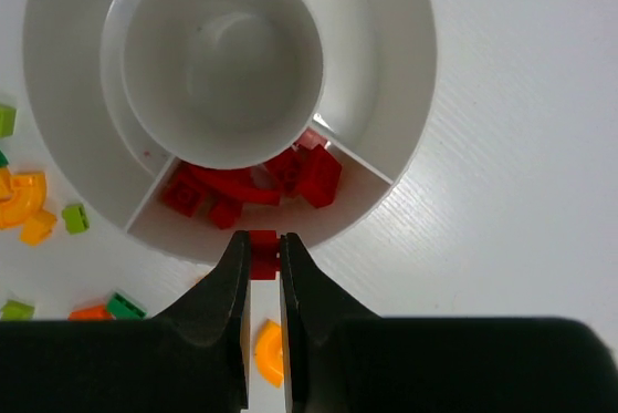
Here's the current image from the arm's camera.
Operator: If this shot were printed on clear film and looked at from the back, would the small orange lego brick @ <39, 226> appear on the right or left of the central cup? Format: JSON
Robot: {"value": "right"}
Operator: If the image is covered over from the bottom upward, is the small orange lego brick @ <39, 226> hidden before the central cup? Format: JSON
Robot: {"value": "yes"}
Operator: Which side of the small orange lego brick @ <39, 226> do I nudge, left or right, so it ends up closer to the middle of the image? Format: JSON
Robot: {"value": "left"}
